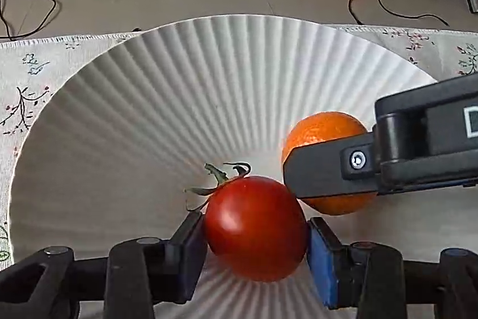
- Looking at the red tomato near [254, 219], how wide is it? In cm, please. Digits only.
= 4
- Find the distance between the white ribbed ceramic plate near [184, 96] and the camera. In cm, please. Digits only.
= 20
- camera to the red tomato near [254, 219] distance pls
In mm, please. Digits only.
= 134
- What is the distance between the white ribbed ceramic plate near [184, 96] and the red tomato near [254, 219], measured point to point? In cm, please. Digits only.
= 9
